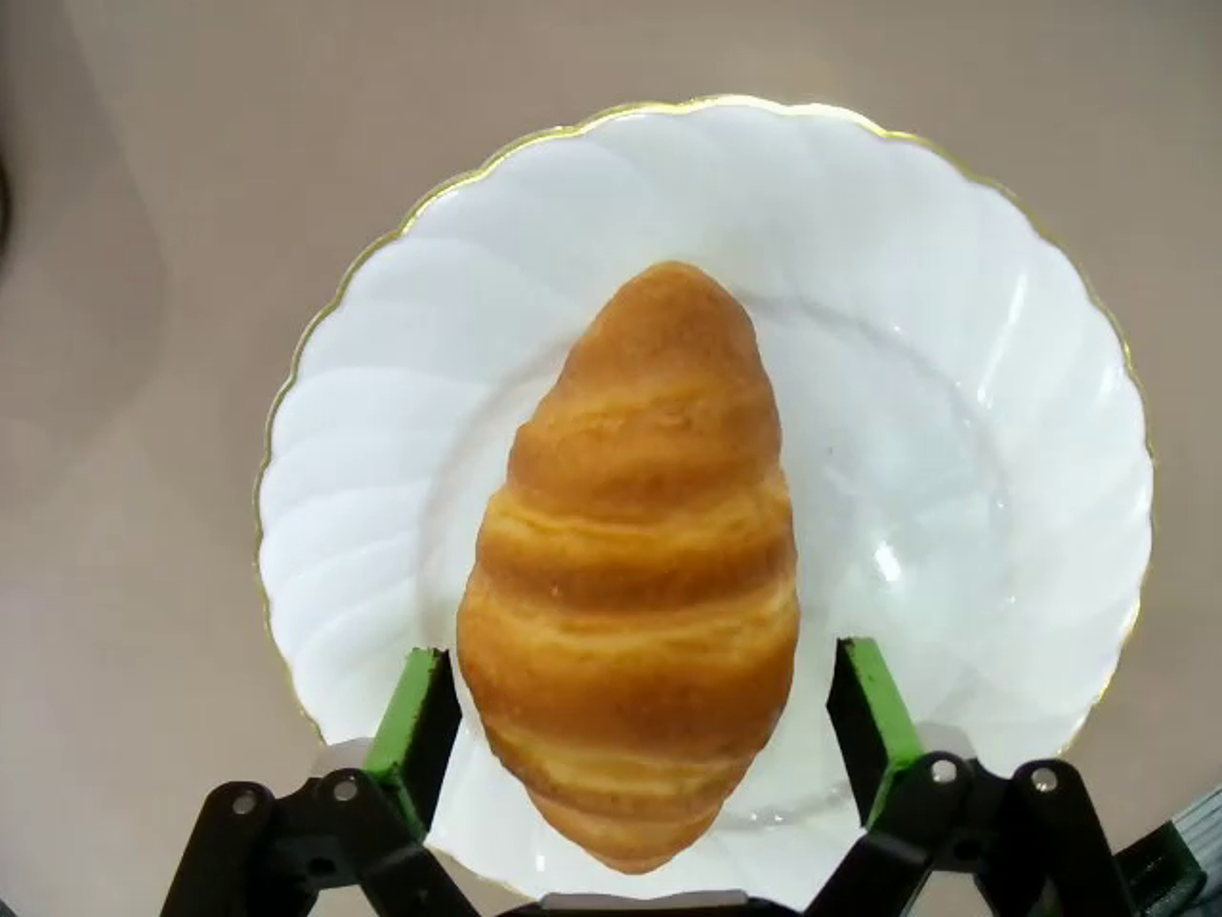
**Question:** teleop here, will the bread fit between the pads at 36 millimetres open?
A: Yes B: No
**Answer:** B: No

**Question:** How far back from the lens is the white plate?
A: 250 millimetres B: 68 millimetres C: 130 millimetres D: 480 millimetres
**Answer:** C: 130 millimetres

